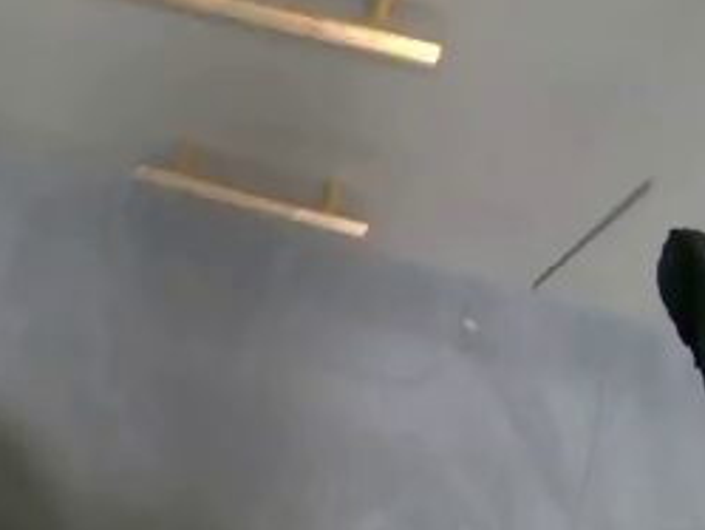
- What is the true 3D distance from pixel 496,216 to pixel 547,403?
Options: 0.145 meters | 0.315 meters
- 0.315 meters
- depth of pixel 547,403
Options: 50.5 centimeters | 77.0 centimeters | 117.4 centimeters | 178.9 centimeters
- 77.0 centimeters
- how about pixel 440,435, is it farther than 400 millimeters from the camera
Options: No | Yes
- Yes
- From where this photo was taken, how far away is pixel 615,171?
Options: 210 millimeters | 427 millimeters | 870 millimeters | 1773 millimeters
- 427 millimeters
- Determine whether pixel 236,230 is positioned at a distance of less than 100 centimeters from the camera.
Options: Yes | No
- Yes
